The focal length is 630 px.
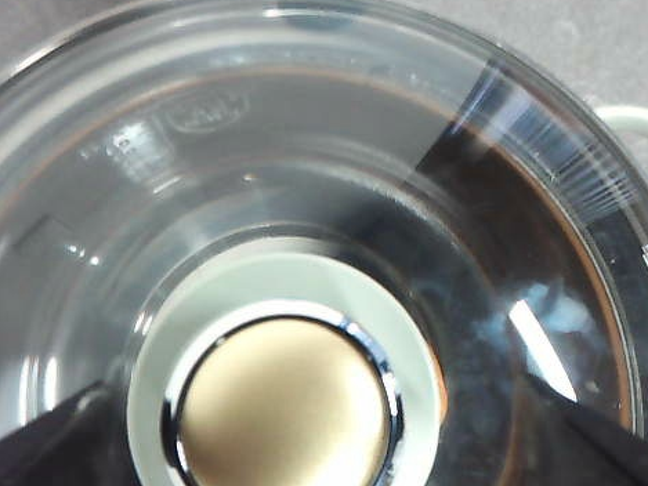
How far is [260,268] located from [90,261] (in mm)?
122

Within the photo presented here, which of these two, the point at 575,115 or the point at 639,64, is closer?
the point at 575,115

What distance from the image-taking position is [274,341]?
0.12 meters

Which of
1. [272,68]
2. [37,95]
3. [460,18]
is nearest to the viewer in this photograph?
[37,95]

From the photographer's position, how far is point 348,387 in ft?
0.38

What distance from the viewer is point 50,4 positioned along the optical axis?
0.33 meters

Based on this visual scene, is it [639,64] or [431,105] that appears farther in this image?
[639,64]

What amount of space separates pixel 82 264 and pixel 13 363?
0.04 m

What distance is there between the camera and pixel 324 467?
0.12m

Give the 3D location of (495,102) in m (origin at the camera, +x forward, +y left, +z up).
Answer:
(0.193, -0.053, 0.043)

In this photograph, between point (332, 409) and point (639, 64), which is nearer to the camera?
point (332, 409)

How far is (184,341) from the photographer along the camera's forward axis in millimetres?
134

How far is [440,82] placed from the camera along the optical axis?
0.641ft

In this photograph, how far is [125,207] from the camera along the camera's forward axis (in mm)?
228

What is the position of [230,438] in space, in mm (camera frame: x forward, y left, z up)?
(115, 17, -36)

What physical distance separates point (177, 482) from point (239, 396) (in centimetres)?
1.9

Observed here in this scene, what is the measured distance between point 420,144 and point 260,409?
0.434ft

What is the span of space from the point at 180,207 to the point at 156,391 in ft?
0.39

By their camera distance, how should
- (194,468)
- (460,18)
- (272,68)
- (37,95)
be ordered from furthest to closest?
(460,18) → (272,68) → (37,95) → (194,468)

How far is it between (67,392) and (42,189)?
87mm

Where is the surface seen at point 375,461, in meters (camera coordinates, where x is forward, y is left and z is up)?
(0.115, -0.009, -0.040)

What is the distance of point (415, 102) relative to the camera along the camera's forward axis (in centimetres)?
20.3

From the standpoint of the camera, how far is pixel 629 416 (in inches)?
7.40
